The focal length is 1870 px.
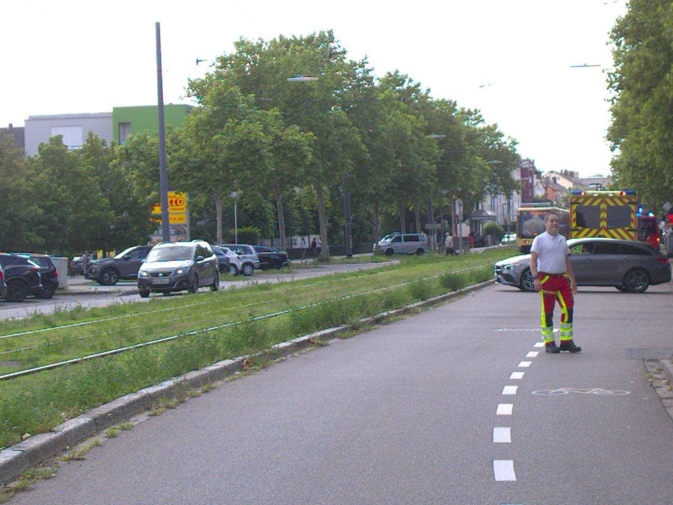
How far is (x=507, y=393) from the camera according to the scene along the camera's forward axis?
17361 millimetres

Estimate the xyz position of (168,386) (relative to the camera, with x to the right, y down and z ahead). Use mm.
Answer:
(-1512, 1197, 16794)

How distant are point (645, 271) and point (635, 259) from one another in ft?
1.37

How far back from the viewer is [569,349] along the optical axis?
2368 centimetres

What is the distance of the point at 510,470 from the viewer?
463 inches

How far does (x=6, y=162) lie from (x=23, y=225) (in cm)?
396

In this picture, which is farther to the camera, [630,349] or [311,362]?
[630,349]

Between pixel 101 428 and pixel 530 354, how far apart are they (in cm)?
1064

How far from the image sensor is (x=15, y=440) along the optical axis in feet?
40.8

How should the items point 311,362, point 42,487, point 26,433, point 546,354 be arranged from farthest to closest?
1. point 546,354
2. point 311,362
3. point 26,433
4. point 42,487

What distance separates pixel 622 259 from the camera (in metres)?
49.8

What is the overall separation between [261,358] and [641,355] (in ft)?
17.2

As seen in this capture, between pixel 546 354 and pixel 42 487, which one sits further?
pixel 546 354

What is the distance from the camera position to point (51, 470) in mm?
11908

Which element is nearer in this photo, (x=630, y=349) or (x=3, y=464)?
(x=3, y=464)

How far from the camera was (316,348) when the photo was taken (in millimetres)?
24145

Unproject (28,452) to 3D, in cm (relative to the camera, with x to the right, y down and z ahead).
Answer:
(-198, 127, 1197)

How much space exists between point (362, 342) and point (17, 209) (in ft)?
169

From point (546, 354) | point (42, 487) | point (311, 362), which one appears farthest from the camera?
point (546, 354)

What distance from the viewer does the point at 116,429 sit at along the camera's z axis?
46.3 feet

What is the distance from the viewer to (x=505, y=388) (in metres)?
18.1

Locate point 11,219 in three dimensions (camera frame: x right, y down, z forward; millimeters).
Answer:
(-13129, -1310, 75207)

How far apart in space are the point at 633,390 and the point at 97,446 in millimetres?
6388
